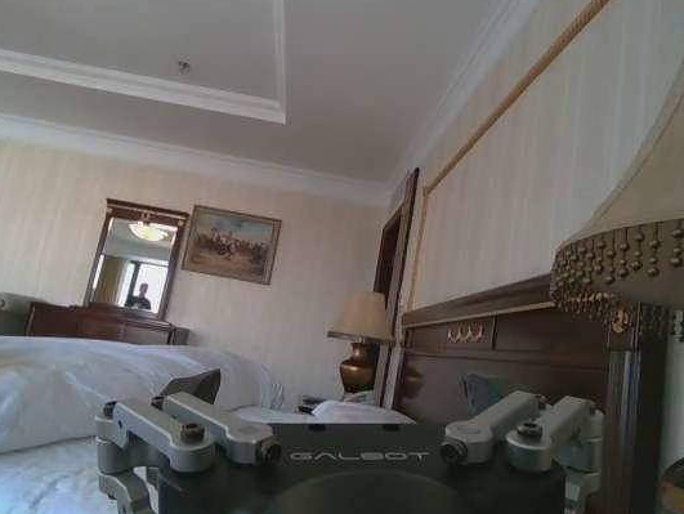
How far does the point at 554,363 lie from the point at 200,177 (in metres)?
3.976

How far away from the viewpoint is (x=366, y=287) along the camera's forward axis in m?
4.542

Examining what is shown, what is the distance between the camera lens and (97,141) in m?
4.547

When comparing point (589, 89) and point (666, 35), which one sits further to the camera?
point (589, 89)

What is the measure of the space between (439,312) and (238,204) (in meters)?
2.888

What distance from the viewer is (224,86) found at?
11.800 ft

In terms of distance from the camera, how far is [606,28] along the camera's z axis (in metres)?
1.357

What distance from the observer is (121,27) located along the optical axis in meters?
3.051

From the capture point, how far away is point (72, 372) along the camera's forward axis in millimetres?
1347

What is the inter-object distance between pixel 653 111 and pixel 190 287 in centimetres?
394.1

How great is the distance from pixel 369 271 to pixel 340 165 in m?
0.981

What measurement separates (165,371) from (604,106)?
153.9cm

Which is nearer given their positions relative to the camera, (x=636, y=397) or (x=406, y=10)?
(x=636, y=397)

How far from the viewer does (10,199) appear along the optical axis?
4.379 m

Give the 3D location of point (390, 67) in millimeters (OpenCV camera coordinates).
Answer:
(272, -1069, 2869)

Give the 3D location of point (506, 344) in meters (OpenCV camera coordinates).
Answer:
(0.474, 0.254, 1.476)

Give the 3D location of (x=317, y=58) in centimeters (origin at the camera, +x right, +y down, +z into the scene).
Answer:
(-14.3, -113.3, 288.2)

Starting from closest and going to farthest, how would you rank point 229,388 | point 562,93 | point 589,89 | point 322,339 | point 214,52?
point 589,89 → point 562,93 → point 229,388 → point 214,52 → point 322,339

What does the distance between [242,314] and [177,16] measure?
2469 millimetres

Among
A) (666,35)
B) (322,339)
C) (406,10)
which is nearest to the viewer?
(666,35)

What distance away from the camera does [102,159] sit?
4.531 metres

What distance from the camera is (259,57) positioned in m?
3.161

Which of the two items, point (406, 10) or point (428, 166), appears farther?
point (428, 166)
